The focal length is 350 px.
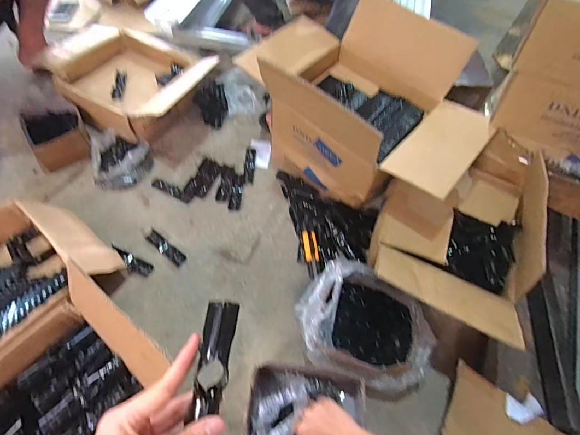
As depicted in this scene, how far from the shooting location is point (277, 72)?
67.0 centimetres

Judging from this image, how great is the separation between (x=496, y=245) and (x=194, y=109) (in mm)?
907

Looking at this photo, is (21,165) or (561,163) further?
(21,165)

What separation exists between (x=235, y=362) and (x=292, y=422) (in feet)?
0.604

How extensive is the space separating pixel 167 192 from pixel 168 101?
24.2cm

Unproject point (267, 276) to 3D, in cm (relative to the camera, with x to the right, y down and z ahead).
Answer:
(-5.4, 14.0, 86.1)

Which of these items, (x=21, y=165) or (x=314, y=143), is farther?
(x=21, y=165)

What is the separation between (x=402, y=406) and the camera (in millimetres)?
734

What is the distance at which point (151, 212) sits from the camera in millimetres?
936

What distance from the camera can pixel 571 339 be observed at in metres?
0.778

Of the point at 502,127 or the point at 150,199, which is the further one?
the point at 150,199

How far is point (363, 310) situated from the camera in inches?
30.36

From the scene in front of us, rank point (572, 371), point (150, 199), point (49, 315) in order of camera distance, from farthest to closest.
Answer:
point (150, 199) > point (572, 371) > point (49, 315)

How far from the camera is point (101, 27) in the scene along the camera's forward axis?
1164 millimetres

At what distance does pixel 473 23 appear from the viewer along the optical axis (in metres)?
1.344

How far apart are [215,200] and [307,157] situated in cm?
27.9

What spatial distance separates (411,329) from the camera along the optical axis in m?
0.748

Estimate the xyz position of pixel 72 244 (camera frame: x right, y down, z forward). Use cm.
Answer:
(-47.9, 5.8, 77.7)

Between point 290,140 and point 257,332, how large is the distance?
460mm

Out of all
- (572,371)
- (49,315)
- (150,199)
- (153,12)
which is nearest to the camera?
(49,315)

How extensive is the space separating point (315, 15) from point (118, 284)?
3.668ft

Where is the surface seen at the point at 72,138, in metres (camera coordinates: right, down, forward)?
(-0.627, -0.229, 0.994)

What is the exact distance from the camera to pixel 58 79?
3.354 ft
